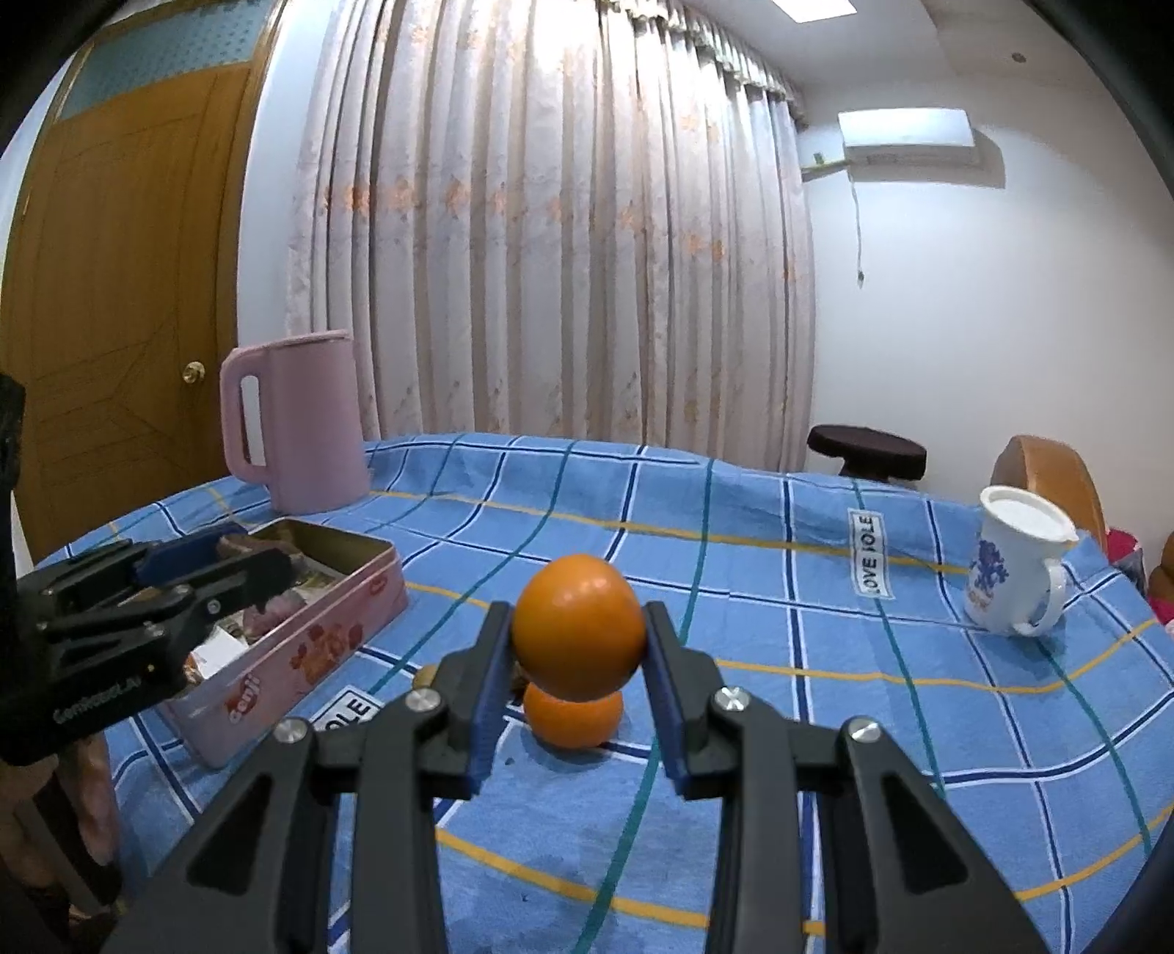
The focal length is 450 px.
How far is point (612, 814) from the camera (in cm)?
15.5
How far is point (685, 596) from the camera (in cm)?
31.9
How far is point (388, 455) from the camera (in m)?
0.59
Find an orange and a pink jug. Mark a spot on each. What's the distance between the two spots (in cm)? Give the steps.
Orange: at (577, 627), depth ≈ 9.9 cm
Pink jug: at (312, 432), depth ≈ 46.0 cm
Gap in the image plane ≈ 32.6 cm
Depth gap = 46.0 - 9.9 = 36.1 cm
Distance = √(gap in the image plane² + depth gap²) = √(32.6² + 36.1²) = 48.6 cm
